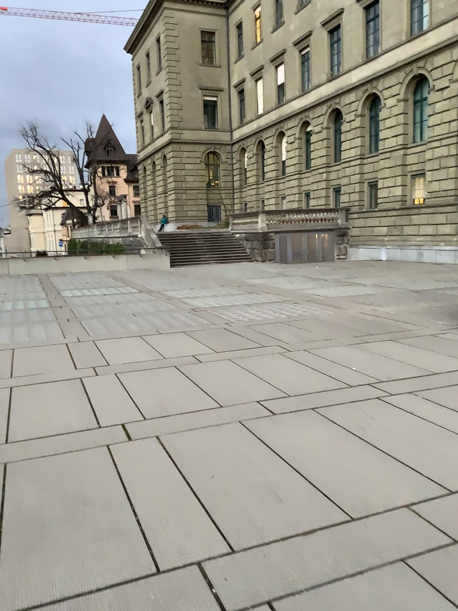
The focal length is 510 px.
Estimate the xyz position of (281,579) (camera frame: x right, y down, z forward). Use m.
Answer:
(0.25, 1.33, 2.39)

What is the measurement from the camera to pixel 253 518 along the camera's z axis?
2934 mm

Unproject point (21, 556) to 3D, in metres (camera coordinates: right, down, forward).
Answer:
(-1.07, 1.33, 2.62)

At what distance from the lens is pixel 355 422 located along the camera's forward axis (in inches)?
171

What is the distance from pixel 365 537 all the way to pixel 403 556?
0.22 metres

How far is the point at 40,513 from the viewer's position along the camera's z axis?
3.03 m

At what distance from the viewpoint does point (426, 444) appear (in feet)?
12.9

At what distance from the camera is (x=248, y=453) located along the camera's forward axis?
380 centimetres

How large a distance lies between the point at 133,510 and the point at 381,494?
1.54 meters

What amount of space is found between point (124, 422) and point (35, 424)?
0.77 meters

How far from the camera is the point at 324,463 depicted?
3621mm

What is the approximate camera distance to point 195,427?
14.2ft

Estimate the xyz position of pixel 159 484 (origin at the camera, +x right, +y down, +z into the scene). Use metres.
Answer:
(-0.45, 1.23, 3.37)

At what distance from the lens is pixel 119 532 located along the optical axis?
2.82 m

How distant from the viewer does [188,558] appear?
8.45 feet
